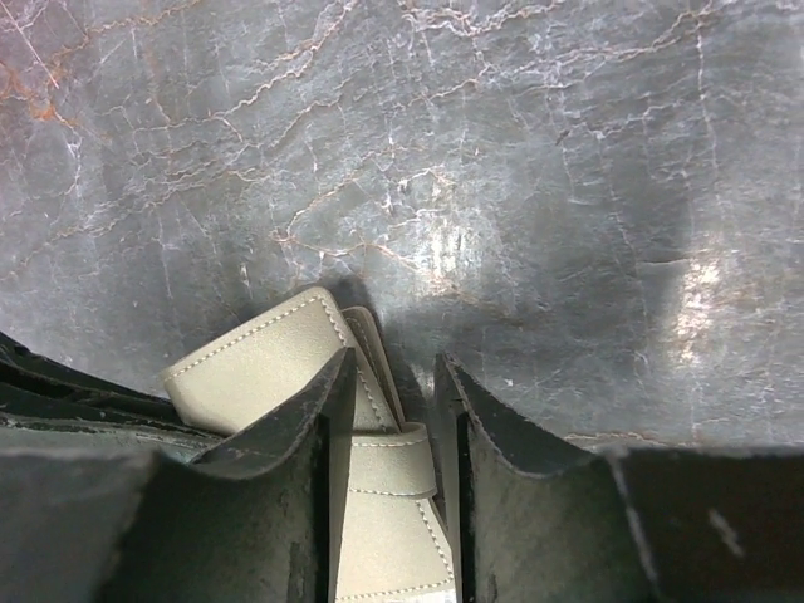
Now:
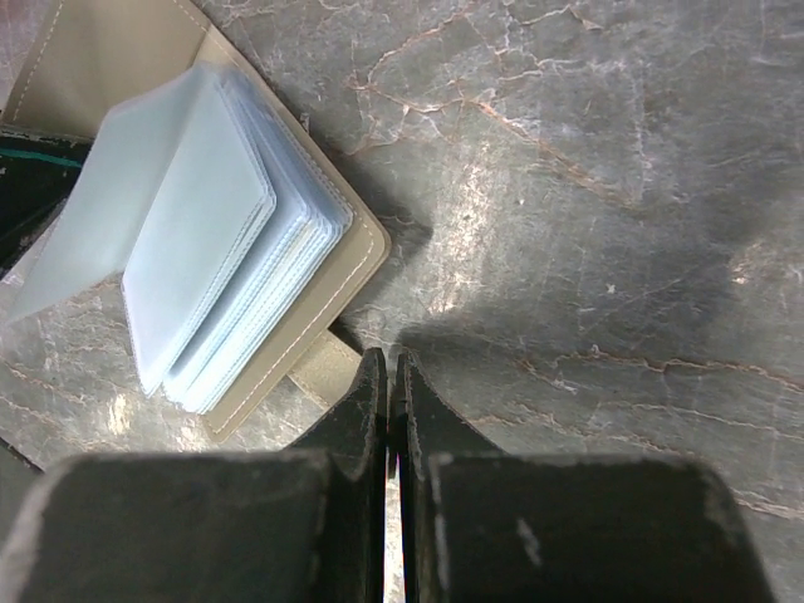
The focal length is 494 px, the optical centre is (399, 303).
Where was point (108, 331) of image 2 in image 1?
hidden
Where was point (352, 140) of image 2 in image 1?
[283, 281]
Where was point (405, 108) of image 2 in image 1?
[320, 254]
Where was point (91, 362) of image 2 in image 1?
hidden
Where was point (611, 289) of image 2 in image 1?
[509, 383]
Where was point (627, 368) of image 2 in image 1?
hidden
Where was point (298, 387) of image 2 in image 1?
hidden
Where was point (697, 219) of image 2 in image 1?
[561, 321]
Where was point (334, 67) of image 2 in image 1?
[259, 225]
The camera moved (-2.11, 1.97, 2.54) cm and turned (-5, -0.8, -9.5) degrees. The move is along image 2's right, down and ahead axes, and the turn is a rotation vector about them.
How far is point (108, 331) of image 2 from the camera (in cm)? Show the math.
Match in image 1: hidden, so can't triangulate
Depth by eye ≈ 23.3 cm
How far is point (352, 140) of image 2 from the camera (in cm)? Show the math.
Match in image 1: (283, 281)
Lens distortion: small
Without the rotation = (283, 281) rotated by (5, 0.8, 9.5) degrees = (298, 219)
Disparity in y = 219 - 140 = 79 px
Pixels from centre = 219 - 303 = -84 px
Depth = (focal length · move down - pixels from centre · move ahead) / disparity = (494 · 1.97 - (-84) · 2.54) / 79 = (973.18 - (-213.36)) / 79 = 1186.54 / 79 = 15.0 cm
